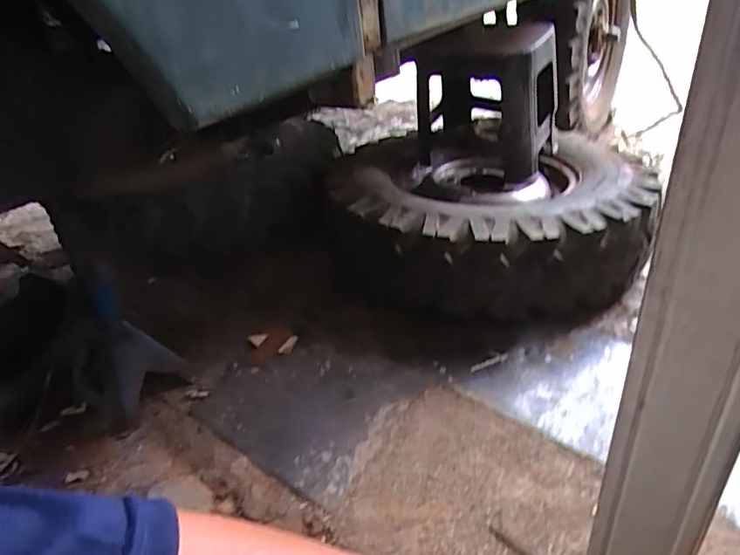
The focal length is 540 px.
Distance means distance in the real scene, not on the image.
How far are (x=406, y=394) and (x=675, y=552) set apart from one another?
54.2 centimetres

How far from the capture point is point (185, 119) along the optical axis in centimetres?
41.2

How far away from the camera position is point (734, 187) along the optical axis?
0.932ft

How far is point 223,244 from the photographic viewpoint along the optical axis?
131.7 centimetres

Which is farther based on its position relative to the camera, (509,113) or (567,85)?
(567,85)

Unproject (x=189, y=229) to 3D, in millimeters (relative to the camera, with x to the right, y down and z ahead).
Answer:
(-428, -115, 1272)

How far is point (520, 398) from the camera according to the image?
0.924 m

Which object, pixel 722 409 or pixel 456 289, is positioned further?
pixel 456 289

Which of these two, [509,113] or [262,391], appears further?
[509,113]

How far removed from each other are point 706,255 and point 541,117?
3.384 feet

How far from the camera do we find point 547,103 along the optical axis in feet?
4.123

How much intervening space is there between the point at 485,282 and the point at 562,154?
1.720ft

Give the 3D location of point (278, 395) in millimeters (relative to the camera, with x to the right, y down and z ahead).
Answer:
(-168, 218, 990)

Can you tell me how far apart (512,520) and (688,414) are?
433 mm

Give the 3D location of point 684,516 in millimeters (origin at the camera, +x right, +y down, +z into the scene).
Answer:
(242, 184, 413)

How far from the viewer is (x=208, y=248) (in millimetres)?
1316

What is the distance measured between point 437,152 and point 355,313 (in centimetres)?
53.0

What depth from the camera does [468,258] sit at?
1.008 meters

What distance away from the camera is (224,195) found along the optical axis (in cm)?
124.4

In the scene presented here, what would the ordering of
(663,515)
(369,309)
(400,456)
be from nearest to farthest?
(663,515) → (400,456) → (369,309)

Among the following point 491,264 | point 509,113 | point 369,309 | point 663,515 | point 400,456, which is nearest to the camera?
point 663,515

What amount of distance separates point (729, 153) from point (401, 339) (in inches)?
34.29

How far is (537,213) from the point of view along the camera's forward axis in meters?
1.031
